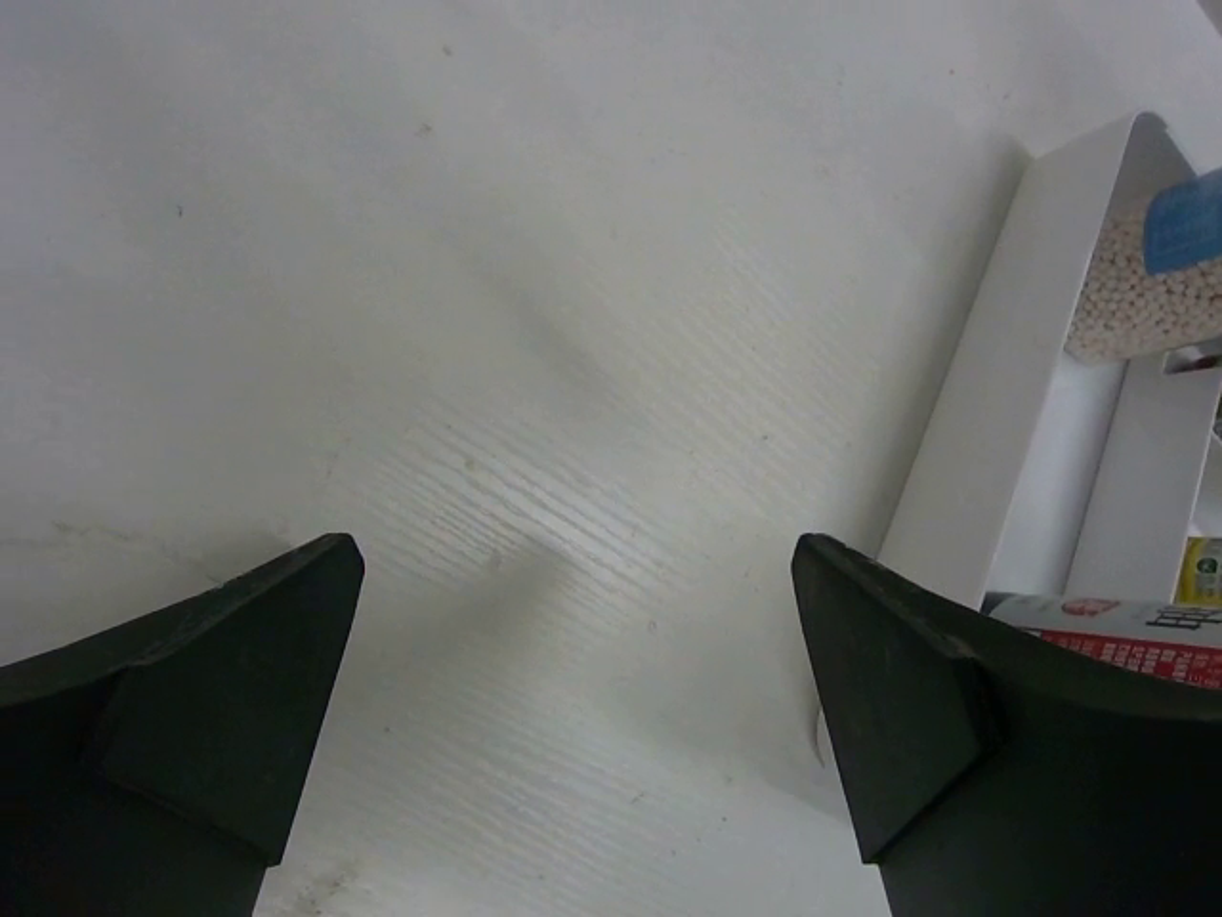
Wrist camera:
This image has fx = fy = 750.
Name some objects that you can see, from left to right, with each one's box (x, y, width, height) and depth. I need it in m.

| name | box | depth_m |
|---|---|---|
| white storage box | [878, 113, 344, 495] | 0.288 |
| red and white can | [981, 594, 241, 94] | 0.181 |
| clear container with beads | [1065, 170, 157, 193] | 0.262 |
| yellow package | [1174, 537, 48, 71] | 0.279 |

